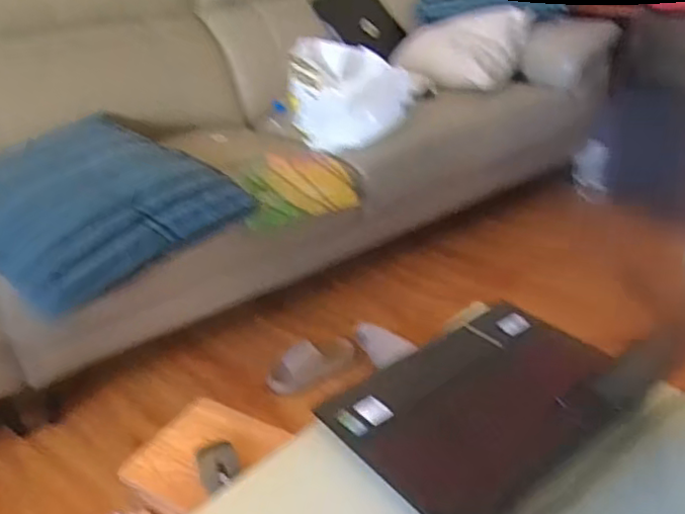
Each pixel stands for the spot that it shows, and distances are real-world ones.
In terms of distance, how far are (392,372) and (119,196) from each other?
25.70 inches

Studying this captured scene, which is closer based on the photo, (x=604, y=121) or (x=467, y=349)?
(x=467, y=349)

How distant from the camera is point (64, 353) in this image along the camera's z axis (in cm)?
138.7

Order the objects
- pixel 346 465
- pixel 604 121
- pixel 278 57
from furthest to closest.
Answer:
pixel 604 121 > pixel 278 57 > pixel 346 465

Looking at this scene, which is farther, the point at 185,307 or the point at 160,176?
the point at 185,307

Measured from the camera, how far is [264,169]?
5.001ft

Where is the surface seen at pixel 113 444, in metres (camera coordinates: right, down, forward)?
(-0.489, 0.401, 1.410)

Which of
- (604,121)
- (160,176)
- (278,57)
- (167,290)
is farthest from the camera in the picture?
(604,121)

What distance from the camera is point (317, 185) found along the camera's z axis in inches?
60.93

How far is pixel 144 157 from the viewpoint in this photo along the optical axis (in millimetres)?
1314

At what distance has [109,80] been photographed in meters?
1.753

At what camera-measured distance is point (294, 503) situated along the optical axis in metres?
0.635

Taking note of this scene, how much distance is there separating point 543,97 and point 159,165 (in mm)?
1258

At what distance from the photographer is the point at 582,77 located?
2.066m

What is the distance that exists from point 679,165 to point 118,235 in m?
1.718

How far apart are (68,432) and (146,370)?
19.9 cm

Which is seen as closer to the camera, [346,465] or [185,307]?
[346,465]

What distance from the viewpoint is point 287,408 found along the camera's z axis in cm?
138.0

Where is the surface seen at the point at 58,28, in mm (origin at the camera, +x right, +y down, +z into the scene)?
(-752, -603, 1746)

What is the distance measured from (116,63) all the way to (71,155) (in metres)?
0.563

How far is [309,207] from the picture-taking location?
151.8 cm

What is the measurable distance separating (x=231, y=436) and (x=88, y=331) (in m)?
0.519

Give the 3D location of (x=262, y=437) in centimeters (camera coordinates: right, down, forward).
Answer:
(-13.3, 30.0, 109.5)
